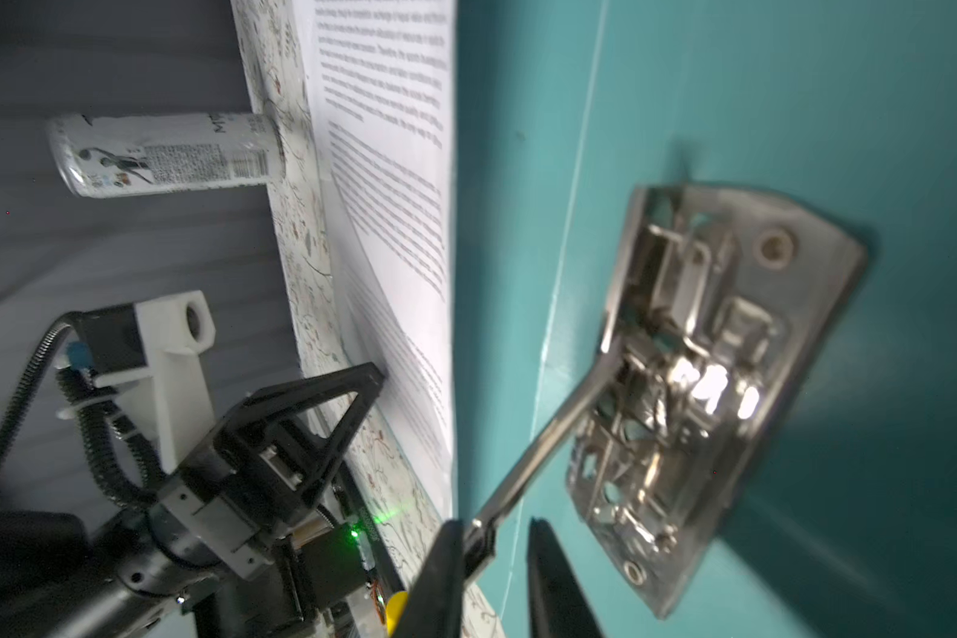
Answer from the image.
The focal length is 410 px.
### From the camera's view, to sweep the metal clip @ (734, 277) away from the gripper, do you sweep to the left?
No.

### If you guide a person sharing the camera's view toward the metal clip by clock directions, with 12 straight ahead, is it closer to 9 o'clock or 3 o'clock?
3 o'clock.

